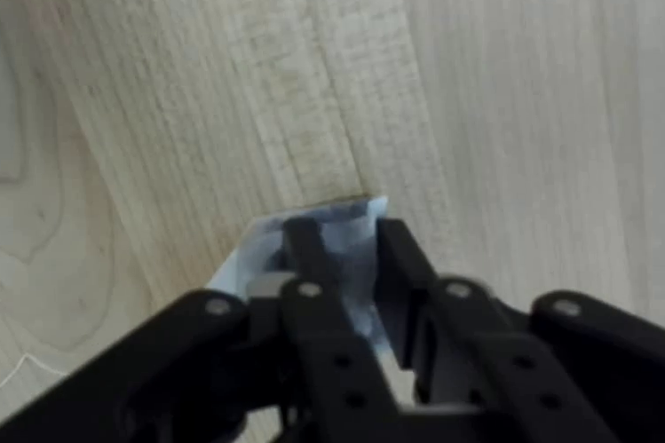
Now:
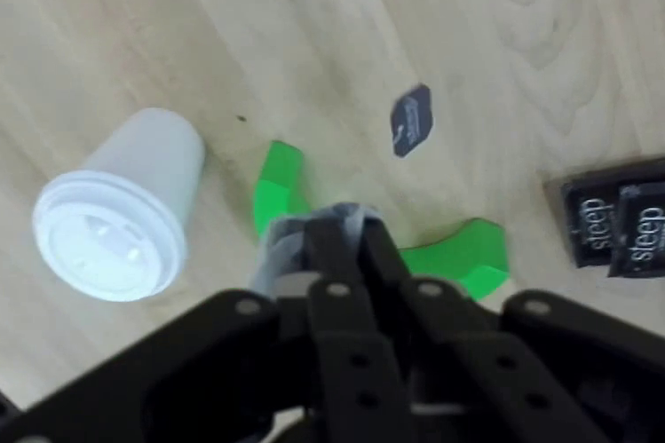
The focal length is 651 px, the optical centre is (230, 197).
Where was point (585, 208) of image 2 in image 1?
out of view
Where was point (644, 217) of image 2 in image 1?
out of view
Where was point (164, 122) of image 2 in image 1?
out of view
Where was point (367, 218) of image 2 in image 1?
moved
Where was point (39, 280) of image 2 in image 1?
out of view
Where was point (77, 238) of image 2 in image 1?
out of view
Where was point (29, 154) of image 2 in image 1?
out of view
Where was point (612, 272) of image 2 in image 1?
out of view
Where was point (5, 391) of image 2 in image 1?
out of view
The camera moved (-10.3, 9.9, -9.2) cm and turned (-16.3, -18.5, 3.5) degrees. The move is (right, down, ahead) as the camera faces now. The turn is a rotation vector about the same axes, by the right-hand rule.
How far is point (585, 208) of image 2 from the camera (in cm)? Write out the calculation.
In image 1: out of view, so can't triangulate
Estimated depth ~ 34.6 cm
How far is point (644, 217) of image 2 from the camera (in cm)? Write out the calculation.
In image 1: out of view, so can't triangulate
Estimated depth ~ 33.7 cm
